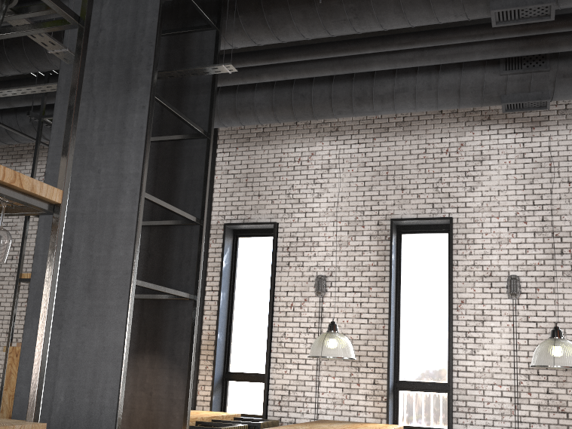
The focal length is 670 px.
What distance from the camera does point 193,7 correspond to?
6.17m

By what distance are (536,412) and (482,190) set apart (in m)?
2.77

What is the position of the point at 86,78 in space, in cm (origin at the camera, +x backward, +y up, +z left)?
(-510, 102, 151)

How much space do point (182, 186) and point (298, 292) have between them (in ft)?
12.1

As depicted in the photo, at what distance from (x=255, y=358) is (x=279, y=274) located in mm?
1252

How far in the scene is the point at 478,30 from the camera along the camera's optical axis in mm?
6388

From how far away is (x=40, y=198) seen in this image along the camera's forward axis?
115 inches

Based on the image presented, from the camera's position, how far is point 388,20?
18.9 feet

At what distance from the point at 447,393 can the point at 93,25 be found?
19.6ft

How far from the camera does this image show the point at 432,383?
8.41m

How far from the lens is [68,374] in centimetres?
453

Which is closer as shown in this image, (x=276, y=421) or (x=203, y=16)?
(x=203, y=16)

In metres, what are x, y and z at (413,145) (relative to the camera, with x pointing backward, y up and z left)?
(-8.98, 0.92, -1.72)

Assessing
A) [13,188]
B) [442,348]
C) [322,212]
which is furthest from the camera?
[322,212]

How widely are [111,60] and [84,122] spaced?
0.51 m

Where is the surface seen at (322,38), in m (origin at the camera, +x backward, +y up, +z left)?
(-7.57, 1.98, -0.41)

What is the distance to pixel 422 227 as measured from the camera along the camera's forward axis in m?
8.89

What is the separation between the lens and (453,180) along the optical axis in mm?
8672

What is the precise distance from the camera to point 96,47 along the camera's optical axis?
5.14 meters

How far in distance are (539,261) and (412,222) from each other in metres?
1.65

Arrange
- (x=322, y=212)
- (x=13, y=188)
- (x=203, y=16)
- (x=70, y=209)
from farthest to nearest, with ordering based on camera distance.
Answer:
(x=322, y=212) → (x=203, y=16) → (x=70, y=209) → (x=13, y=188)

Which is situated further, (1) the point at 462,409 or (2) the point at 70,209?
(1) the point at 462,409

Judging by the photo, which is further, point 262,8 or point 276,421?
point 276,421
